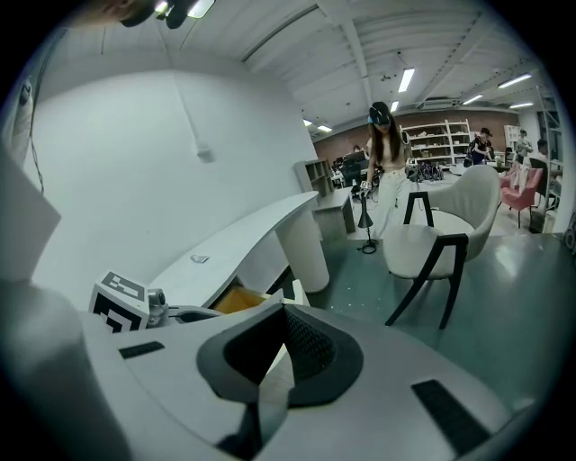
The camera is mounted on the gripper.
Measured from the camera, point [356, 142] is 160.4 inches away.
Of the two, the makeup tube at pixel [199, 260] and the person at pixel [387, 172], the farther is the person.
The depth offset of point [283, 158] relative to point [222, 274] is 44.2 inches.
Along the camera's viewing axis, point [295, 341] is 3.4 inches out.
Point [343, 178] is at a depth of 132.6 inches.
Of the two, point [191, 225] and point [256, 302], the one nearest the camera is point [256, 302].
The vector from the person at pixel [387, 172] to the makeup tube at pixel [199, 260] has a length of 65.9 inches.
